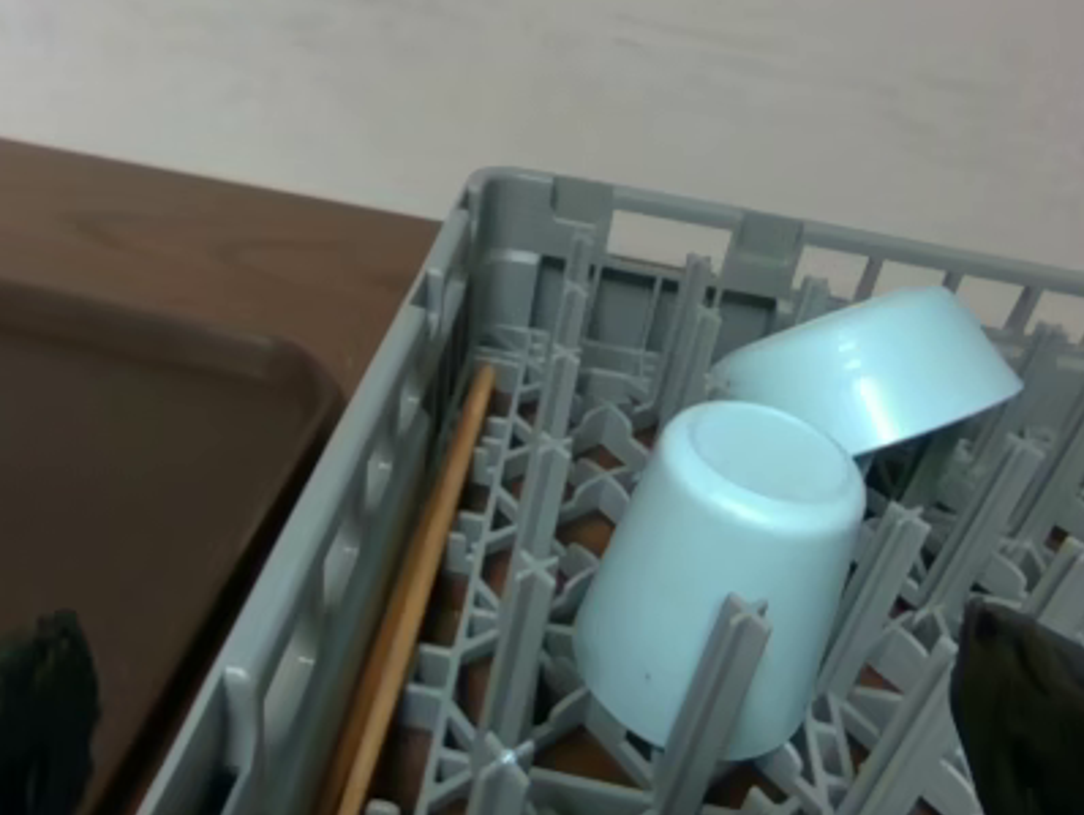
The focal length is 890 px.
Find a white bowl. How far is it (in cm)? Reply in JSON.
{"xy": [883, 372], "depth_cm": 29.9}
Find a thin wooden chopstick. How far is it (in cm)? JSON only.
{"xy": [393, 644], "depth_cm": 27.7}
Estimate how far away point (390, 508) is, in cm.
28.5
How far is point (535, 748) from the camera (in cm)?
26.0
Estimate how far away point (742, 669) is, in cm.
22.4
